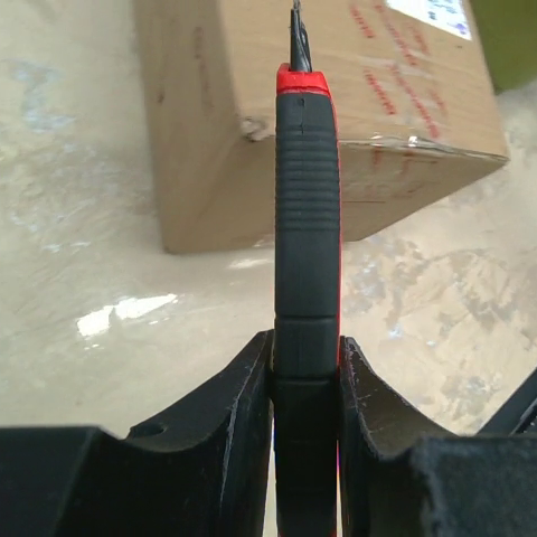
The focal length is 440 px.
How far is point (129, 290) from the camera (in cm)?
31.7
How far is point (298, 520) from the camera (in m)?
0.113
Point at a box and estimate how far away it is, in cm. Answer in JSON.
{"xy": [402, 62], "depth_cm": 23.8}
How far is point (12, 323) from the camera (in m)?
0.276
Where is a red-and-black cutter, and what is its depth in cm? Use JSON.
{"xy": [307, 324], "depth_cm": 11.4}
